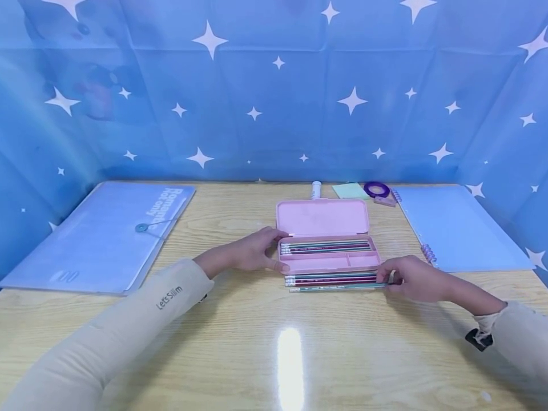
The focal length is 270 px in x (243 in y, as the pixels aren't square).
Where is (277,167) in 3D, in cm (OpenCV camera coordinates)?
(0.9, -10.8, 70.1)

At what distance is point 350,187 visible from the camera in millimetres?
714

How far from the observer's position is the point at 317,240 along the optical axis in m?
0.565

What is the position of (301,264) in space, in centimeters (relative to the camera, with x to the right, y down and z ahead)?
(5.3, 12.6, 51.9)

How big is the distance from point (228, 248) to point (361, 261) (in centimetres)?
25.5

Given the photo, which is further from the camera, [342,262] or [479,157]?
[479,157]

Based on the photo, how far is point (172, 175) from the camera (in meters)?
0.728

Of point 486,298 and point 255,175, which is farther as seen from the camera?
point 255,175

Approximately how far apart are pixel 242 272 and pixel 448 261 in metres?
0.418

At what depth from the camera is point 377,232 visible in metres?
0.589

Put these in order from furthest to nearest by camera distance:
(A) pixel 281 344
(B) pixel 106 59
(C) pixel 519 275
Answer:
(B) pixel 106 59
(C) pixel 519 275
(A) pixel 281 344

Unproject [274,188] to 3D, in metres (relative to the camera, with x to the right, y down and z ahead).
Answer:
(0.001, -0.052, 0.741)

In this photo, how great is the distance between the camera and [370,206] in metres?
0.653

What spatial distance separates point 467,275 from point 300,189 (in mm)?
440

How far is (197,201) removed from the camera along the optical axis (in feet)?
2.275

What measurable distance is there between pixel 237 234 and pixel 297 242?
0.444 feet

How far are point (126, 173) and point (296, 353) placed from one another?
627 millimetres

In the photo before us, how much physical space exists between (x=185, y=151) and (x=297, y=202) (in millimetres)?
311

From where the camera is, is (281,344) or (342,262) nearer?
(281,344)

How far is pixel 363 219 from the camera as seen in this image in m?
0.577

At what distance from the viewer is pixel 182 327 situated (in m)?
0.451

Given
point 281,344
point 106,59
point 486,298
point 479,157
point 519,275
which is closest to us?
point 486,298

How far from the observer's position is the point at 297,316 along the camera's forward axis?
1.466 ft
